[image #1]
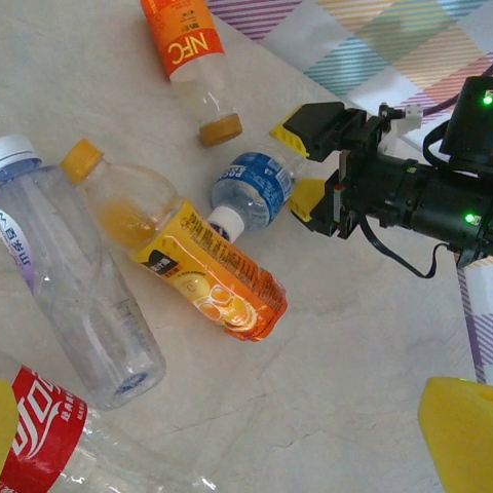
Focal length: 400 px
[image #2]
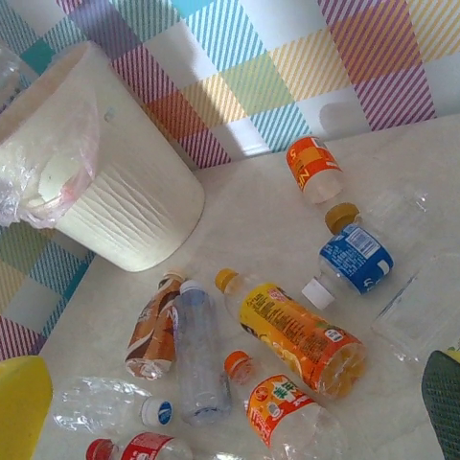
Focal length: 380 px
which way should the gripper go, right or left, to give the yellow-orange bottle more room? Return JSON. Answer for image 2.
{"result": "left"}
